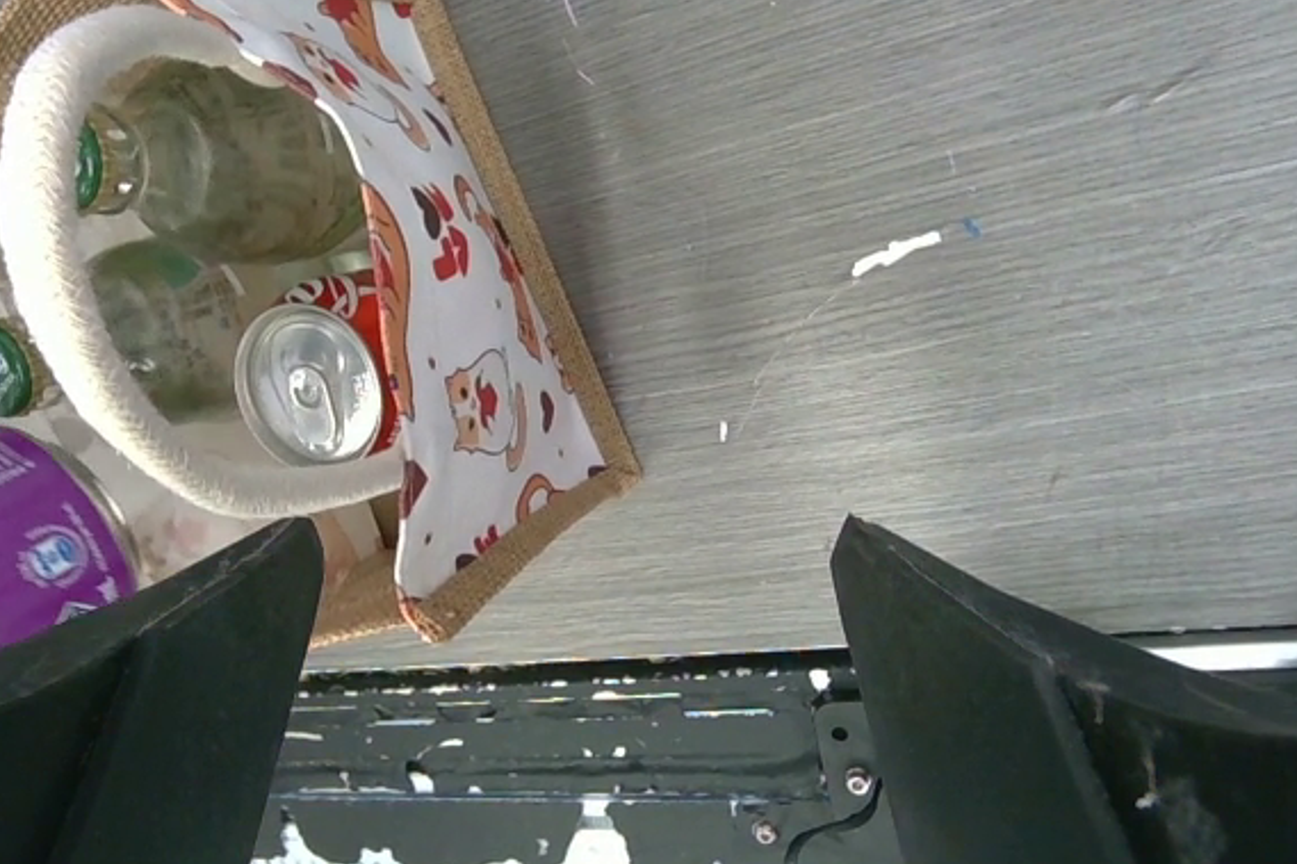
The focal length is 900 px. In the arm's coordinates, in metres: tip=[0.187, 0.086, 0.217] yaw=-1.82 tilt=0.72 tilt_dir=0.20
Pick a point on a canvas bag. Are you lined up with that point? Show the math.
Canvas bag: pixel (349, 30)
Going straight down, the gripper lands at: (776, 358)
Gap right in the image ≈ -0.142 m
Gap up in the image ≈ 0.115 m
Image right, in the arm's axes = (cos(yaw), sin(yaw)) = (cos(-1.82), sin(-1.82)) = (-0.247, -0.969)
Image up, in the arm's axes = (-sin(yaw), cos(yaw)) = (0.969, -0.247)
Move = gap right × image right + gap up × image up = -0.142 × (-0.247, -0.969) + 0.115 × (0.969, -0.247) = (0.147, 0.109) m
New position = tip + move = (0.187, 0.086) + (0.147, 0.109) = (0.334, 0.195) m
Distance to move = √(0.147² + 0.109²) = 0.183 m
Lined up (within 0.02 m)? 0.183 ≥ 0.02, so no
